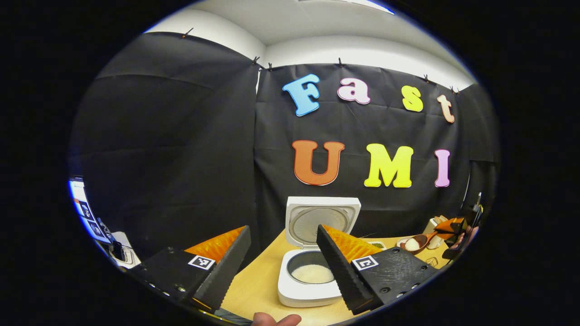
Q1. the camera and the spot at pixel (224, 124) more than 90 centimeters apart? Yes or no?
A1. No.

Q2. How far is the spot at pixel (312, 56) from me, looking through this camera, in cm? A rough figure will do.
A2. 85 centimeters.

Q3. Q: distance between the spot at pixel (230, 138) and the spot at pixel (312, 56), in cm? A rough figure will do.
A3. 98 centimeters.

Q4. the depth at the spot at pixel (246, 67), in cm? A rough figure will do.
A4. 78 centimeters.

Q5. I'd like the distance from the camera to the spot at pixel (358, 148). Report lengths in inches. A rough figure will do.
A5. 31 inches.

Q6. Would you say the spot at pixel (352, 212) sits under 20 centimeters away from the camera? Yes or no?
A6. No.

